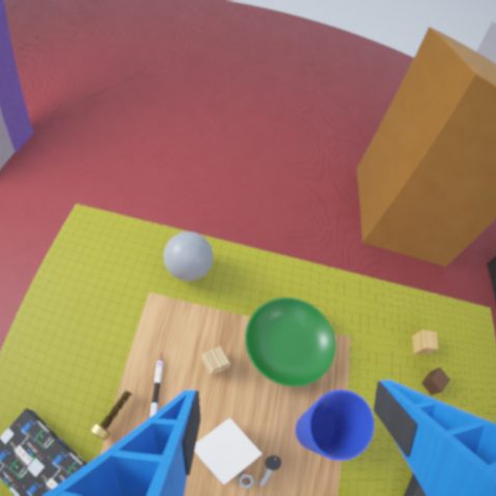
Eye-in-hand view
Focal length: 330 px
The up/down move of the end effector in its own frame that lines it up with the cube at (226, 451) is 167 millimeters down.
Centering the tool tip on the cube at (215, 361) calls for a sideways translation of 48 millimeters left.
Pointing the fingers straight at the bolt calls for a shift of 167 millimeters left and 152 millimeters down.
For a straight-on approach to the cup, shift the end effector 104 millimeters right and 188 millimeters down.
